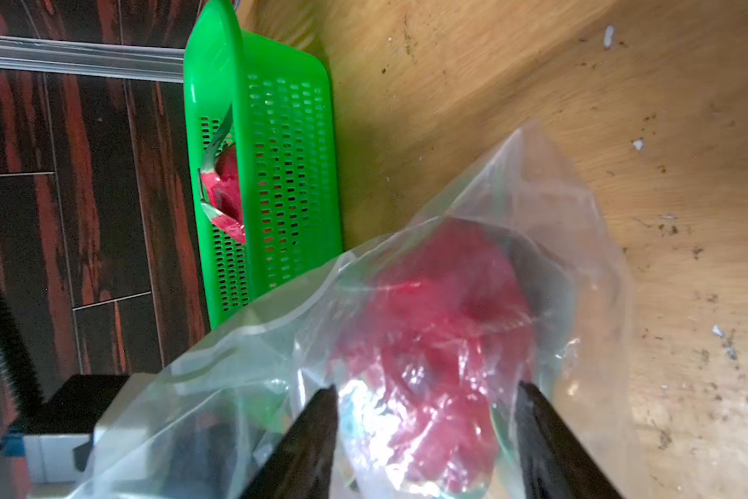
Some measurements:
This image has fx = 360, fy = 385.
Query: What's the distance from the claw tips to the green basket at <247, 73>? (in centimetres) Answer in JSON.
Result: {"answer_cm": 26.6}
